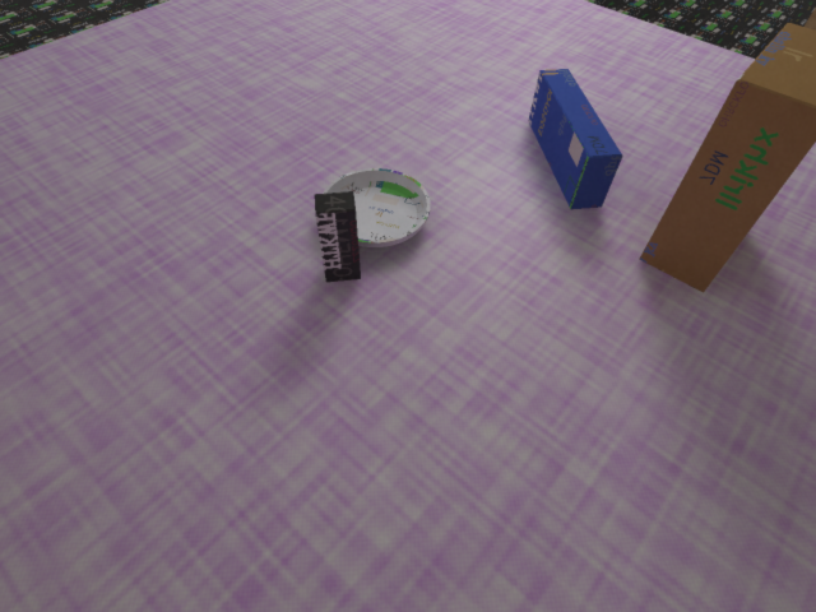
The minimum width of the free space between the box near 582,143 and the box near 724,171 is 39 mm.
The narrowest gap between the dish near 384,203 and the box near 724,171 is 128 mm.
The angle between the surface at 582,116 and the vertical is 90 degrees.
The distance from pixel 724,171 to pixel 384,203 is 187 mm.
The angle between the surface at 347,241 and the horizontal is 90 degrees.
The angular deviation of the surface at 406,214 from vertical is 90 degrees.
